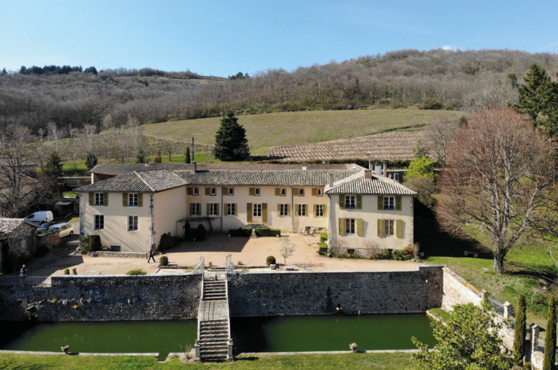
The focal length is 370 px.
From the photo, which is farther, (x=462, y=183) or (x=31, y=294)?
(x=462, y=183)

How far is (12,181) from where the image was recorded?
34.9 meters

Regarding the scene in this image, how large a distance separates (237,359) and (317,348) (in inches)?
156

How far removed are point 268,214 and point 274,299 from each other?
12.1m

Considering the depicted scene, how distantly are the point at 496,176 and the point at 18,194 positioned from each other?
39699 millimetres

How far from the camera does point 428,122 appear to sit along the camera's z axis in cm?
7731

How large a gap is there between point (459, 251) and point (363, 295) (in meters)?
10.6

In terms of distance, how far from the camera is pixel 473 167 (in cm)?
2672

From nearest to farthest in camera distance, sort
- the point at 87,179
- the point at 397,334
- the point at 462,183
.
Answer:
the point at 397,334 → the point at 462,183 → the point at 87,179

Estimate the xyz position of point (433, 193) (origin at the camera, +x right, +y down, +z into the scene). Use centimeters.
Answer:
(1690, 95, 4034)

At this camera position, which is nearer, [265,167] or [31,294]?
[31,294]

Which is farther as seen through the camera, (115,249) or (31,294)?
(115,249)

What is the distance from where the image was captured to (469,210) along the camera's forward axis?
2505cm

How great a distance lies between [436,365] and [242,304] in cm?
1286

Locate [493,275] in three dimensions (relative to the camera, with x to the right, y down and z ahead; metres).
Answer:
(13.09, 5.53, 22.56)

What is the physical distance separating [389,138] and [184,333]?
60.1 m

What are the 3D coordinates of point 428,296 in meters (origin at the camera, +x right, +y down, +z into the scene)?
(8.71, 6.52, 21.56)

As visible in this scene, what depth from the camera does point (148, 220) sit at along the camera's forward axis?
2673cm

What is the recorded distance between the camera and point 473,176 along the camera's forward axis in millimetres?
27828

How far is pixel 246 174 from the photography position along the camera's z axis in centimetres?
3416

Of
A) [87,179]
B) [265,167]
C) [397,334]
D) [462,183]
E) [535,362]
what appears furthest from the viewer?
[87,179]

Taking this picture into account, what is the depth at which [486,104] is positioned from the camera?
182 ft

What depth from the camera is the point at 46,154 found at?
182ft
